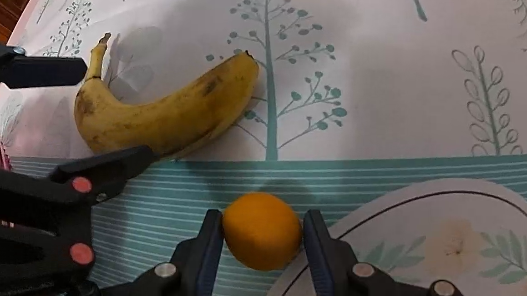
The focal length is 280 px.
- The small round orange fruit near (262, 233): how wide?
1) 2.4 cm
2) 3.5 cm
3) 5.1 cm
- 2) 3.5 cm
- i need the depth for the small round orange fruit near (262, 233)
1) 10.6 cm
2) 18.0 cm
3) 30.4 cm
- 1) 10.6 cm
